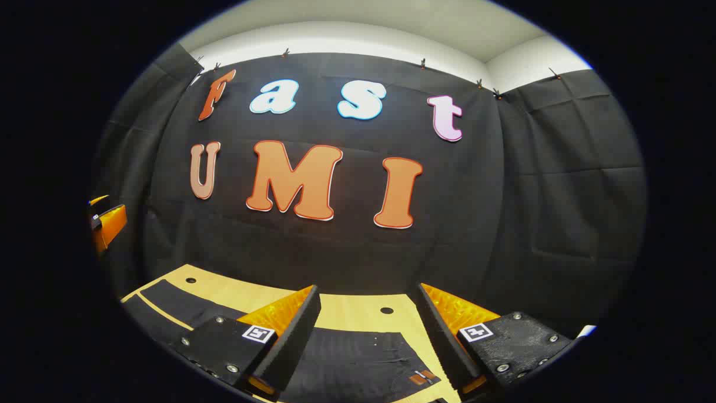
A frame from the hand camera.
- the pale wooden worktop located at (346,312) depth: 60cm
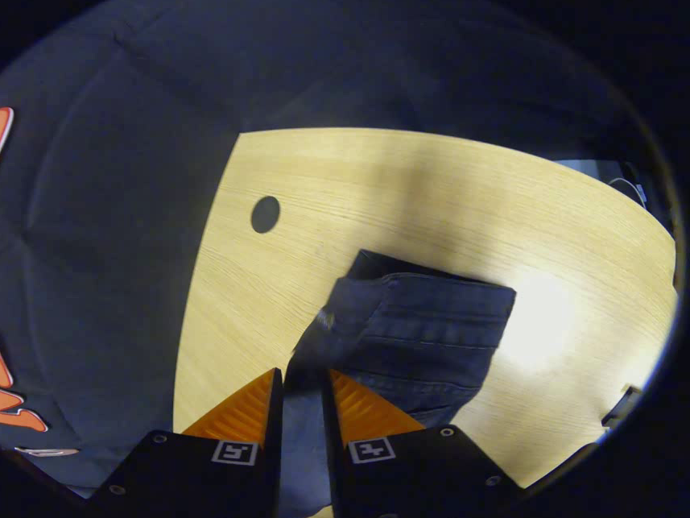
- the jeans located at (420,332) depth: 20cm
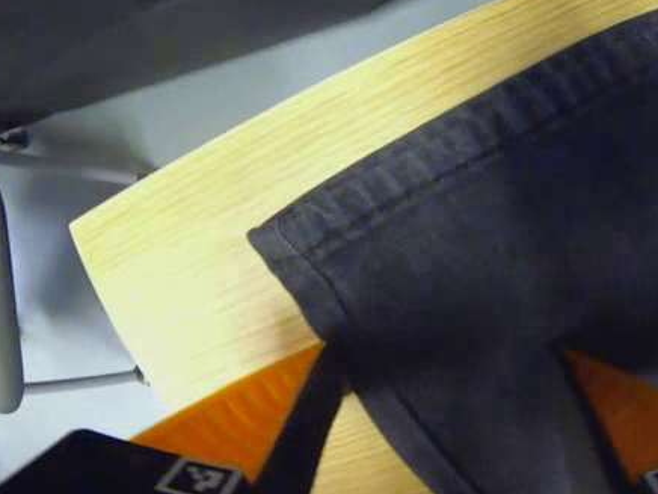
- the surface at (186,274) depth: 18cm
